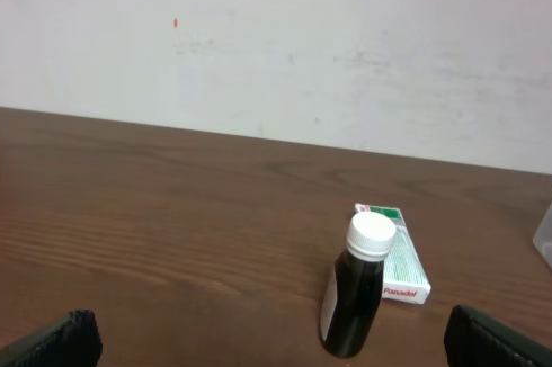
Would moving right or moving left take the gripper away from the bottle?
left

Does 6 centimeters of forward motion undershoot the bottle, in terms of where the gripper's fingertips end up?
yes

